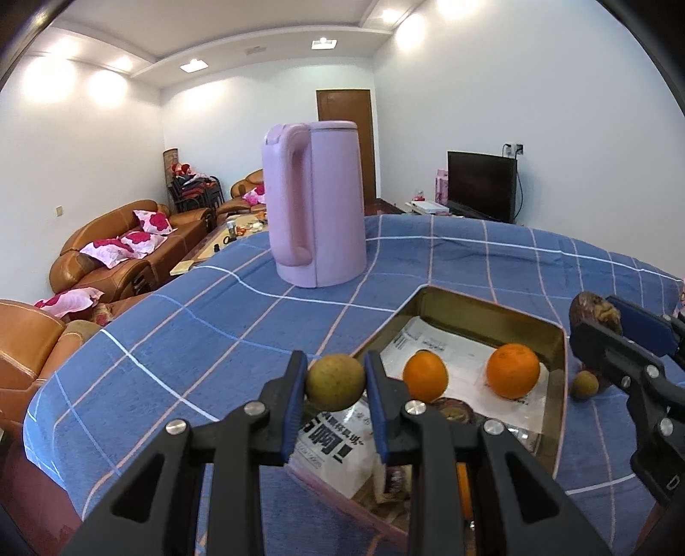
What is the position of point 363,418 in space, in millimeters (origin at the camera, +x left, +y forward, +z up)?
(-20, 167, -88)

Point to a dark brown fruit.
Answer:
[453, 412]

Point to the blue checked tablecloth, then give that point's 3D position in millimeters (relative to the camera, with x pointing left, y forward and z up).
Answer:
(192, 325), at (156, 257, -37)

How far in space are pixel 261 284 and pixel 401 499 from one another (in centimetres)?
30.8

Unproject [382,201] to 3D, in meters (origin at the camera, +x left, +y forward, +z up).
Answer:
(-0.784, 4.091, 1.506)

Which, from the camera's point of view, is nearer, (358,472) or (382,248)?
(358,472)

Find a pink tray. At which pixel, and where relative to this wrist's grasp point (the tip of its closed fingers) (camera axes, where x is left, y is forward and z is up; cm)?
[491,320], offset (-14.4, 7.9, 0.9)

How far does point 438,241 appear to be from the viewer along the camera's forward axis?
378mm

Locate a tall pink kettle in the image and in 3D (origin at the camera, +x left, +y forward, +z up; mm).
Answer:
(314,210), at (24, 297, 97)

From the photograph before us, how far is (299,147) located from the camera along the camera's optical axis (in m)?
0.245

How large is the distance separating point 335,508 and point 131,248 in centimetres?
240.2

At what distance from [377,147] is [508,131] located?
2.911 metres

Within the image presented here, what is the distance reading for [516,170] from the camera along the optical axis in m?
1.158

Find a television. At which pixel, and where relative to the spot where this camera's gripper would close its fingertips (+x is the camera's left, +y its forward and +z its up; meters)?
(481, 184), offset (-1.007, 1.351, 0.775)

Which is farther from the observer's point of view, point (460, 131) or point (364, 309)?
point (460, 131)

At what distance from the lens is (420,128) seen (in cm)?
237.1

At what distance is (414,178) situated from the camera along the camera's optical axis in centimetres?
281.9

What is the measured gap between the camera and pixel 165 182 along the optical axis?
329.8 cm

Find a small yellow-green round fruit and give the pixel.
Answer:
(335, 382)

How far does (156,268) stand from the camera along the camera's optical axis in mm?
1694

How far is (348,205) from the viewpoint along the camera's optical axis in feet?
1.035

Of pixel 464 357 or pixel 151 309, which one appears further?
pixel 151 309

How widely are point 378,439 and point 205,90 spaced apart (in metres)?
4.779
